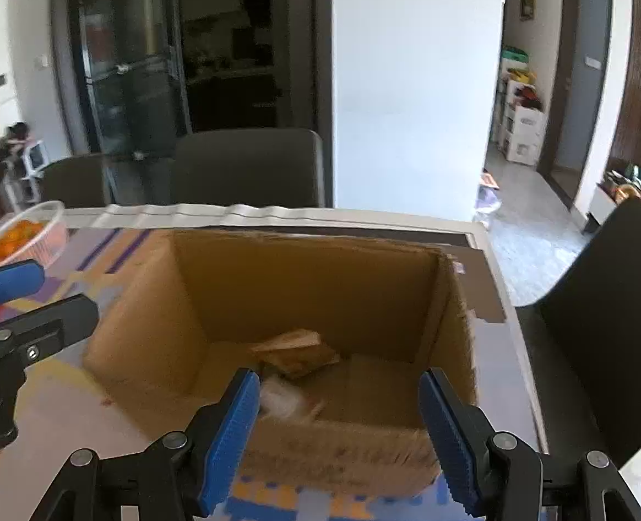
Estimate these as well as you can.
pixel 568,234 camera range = 191.2 centimetres.
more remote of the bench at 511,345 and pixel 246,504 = The bench at 511,345.
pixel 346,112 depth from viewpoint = 120.4 centimetres.
